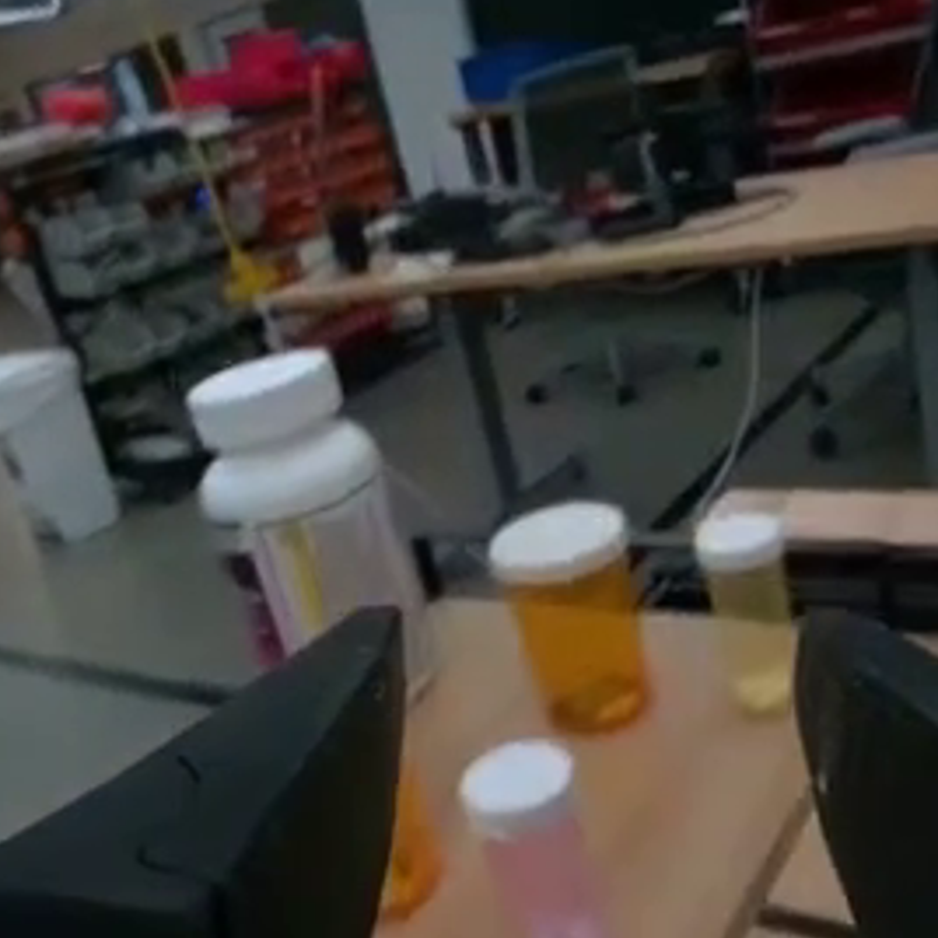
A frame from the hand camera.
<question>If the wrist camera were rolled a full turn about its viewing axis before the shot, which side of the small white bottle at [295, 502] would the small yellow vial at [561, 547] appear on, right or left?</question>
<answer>right</answer>
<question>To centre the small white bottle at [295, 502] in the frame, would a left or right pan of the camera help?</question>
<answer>left</answer>
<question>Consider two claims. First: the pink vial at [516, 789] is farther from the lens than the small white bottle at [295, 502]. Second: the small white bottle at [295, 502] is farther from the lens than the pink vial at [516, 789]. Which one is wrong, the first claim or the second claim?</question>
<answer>the first claim</answer>
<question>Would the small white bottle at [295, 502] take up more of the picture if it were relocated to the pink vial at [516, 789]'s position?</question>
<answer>yes</answer>
